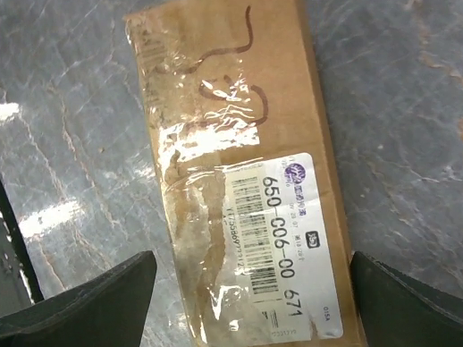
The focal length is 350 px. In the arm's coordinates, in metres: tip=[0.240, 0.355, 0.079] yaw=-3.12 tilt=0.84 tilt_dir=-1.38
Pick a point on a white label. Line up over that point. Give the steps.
White label: pixel (274, 232)
Where the gripper would land: (252, 261)
Gap right in the picture ≈ 0.010 m
Gap up in the picture ≈ 0.014 m
Picture right, in the arm's axes = (cos(yaw), sin(yaw)) = (cos(-3.12), sin(-3.12)) = (-1.000, -0.022)
Picture up, in the arm's axes = (-sin(yaw), cos(yaw)) = (0.022, -1.000)
Move = gap right · picture right + gap up · picture up = 0.010 · (-1.000, -0.022) + 0.014 · (0.022, -1.000) = (-0.010, -0.014) m
New position = tip + move = (0.240, 0.355) + (-0.010, -0.014) = (0.230, 0.341) m
Length of the move = √((-0.010)² + (-0.014)²) = 0.017 m
Already lined up (within 0.02 m)? 0.017 < 0.02, so yes
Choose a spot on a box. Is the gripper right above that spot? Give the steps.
Box: pixel (237, 124)
Where the gripper would land: (252, 261)
Gap right in the picture ≈ -0.004 m
Gap up in the picture ≈ 0.056 m
Picture right, in the arm's axes = (cos(yaw), sin(yaw)) = (cos(-3.12), sin(-3.12)) = (-1.000, -0.022)
Picture up, in the arm's axes = (-sin(yaw), cos(yaw)) = (0.022, -1.000)
Move = gap right · picture right + gap up · picture up = -0.004 · (-1.000, -0.022) + 0.056 · (0.022, -1.000) = (0.005, -0.056) m
New position = tip + move = (0.240, 0.355) + (0.005, -0.056) = (0.245, 0.299) m
Length of the move = √(0.005² + (-0.056)²) = 0.056 m
Lined up (within 0.02 m)? 0.056 ≥ 0.02, so no
